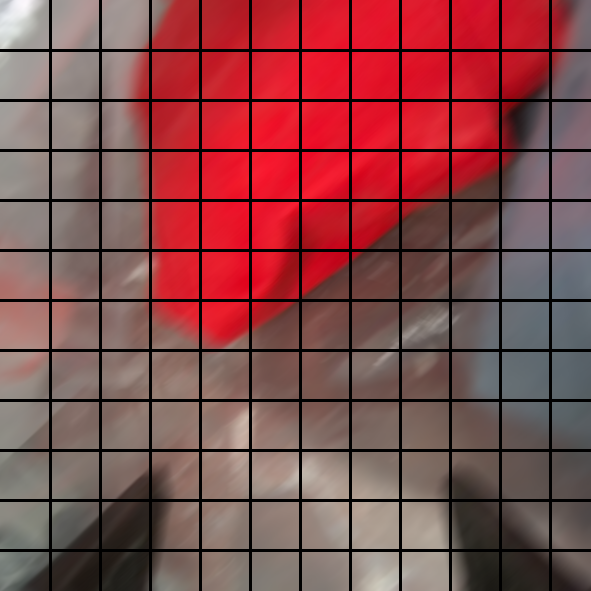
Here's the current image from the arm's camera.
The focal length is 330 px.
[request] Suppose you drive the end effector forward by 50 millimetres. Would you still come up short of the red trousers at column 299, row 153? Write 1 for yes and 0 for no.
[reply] 1
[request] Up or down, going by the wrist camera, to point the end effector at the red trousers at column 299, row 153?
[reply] Up
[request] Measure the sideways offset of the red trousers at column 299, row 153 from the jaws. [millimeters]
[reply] Left by 3 millimetres
